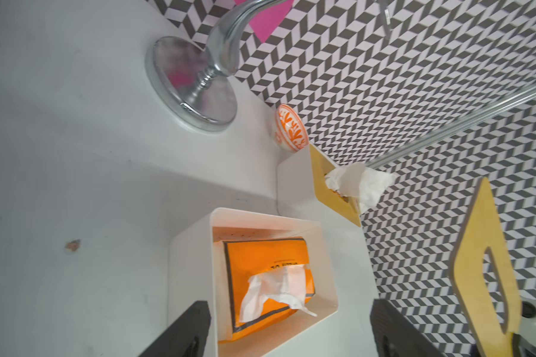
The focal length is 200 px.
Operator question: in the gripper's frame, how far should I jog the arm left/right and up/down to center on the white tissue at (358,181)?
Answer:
Right: 15.3 cm; down: 7.5 cm.
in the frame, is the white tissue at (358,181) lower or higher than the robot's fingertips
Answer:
Higher.
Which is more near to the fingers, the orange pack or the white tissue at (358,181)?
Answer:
The orange pack.
